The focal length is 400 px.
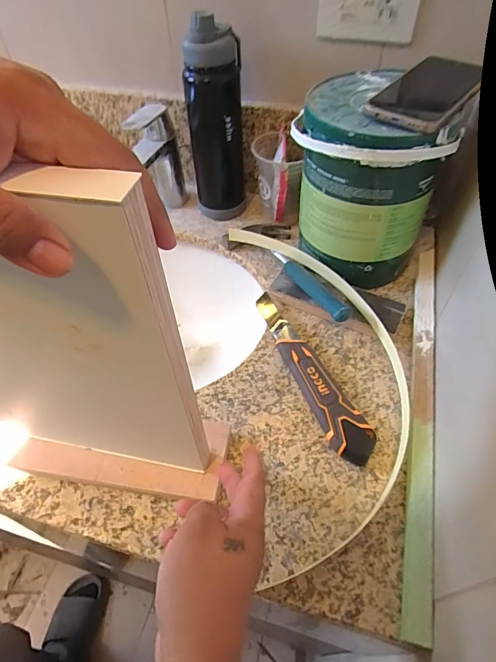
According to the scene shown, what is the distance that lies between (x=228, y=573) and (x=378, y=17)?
24.91 inches

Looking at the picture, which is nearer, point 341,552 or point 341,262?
point 341,552

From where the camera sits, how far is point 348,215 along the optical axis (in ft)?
1.596

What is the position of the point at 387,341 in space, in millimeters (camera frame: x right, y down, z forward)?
(167, 13, 485)

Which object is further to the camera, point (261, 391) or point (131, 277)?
point (261, 391)

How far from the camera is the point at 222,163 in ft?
2.066

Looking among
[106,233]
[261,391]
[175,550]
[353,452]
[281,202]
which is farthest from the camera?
[281,202]

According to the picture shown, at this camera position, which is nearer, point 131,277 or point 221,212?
point 131,277

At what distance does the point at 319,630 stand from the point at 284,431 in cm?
28.3

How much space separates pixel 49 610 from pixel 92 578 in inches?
5.35

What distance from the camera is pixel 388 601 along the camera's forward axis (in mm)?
342

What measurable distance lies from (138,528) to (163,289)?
0.275 m

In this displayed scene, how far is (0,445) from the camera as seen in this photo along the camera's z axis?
42.6cm

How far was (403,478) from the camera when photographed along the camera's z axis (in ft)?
1.330

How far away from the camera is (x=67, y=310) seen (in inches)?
8.98

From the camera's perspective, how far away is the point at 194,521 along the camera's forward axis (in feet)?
0.889

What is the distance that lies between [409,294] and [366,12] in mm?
364

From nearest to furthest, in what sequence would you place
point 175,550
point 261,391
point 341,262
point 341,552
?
point 175,550 → point 341,552 → point 261,391 → point 341,262

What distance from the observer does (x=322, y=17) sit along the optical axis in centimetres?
51.8

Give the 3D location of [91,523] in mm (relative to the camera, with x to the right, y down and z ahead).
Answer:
(-150, 185, 387)

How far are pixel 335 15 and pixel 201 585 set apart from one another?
2.062 ft

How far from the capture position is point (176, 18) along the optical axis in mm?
586

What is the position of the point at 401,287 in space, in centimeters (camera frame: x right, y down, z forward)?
(22.0, -6.2, 57.6)
